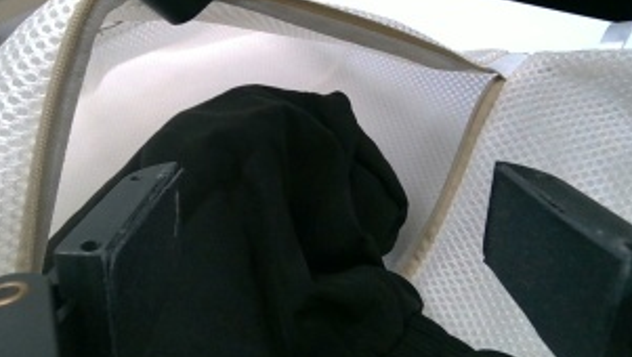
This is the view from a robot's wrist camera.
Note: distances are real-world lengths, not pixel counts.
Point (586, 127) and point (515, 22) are 7.9 in apart.
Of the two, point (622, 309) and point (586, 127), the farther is point (586, 127).
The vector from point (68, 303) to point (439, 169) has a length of 9.9 in.
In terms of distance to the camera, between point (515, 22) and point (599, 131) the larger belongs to point (515, 22).
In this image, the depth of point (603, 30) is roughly 15.1 in.
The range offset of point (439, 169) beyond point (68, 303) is 8.8 in.
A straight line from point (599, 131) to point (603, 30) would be 7.8 in long.
